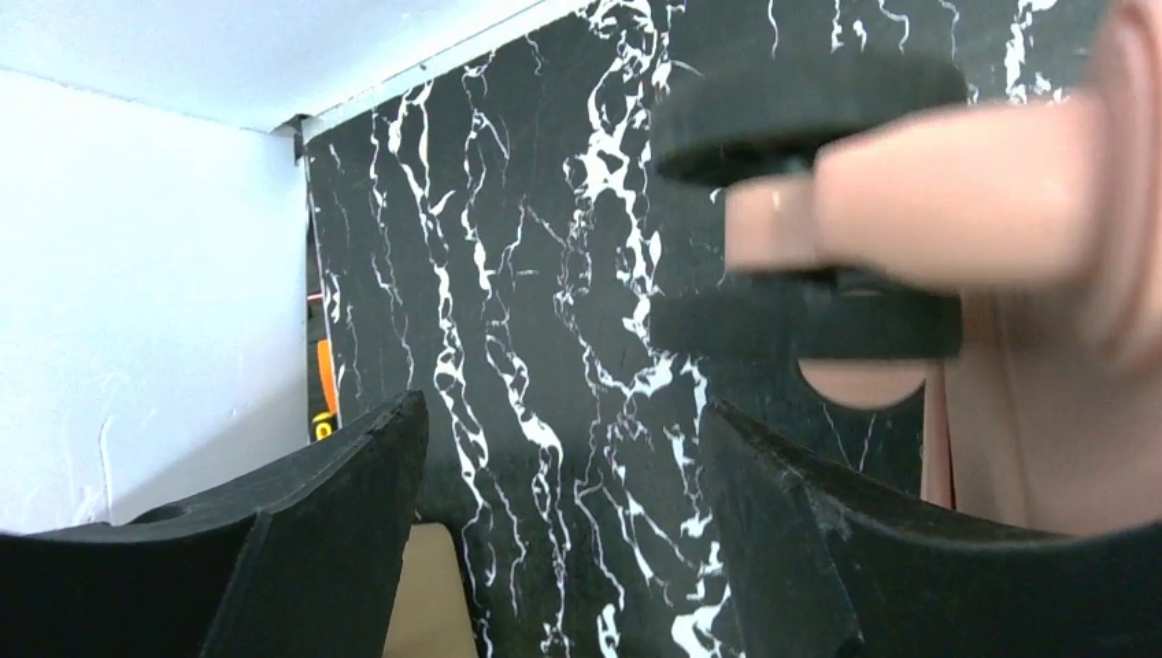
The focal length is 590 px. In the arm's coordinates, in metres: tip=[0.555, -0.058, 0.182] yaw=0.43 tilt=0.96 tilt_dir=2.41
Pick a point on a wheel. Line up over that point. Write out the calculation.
Wheel: at (873, 321)
Where the gripper would land: (727, 364)
Error right in the image ≈ 0.069 m
Error up in the image ≈ 0.021 m
Image right, in the arm's axes = (cos(yaw), sin(yaw)) = (cos(0.43), sin(0.43)) = (0.909, 0.417)
Image up, in the arm's axes = (-sin(yaw), cos(yaw)) = (-0.417, 0.909)
Move = error right · image right + error up · image up = 0.069 · (0.909, 0.417) + 0.021 · (-0.417, 0.909) = (0.054, 0.048) m
Goal = tip + move = (0.555, -0.058) + (0.054, 0.048) = (0.609, -0.010) m
Distance to move = √(0.054² + 0.048²) = 0.072 m
Lined up before moving (within 0.02 m)? 0.072 ≥ 0.02, so no
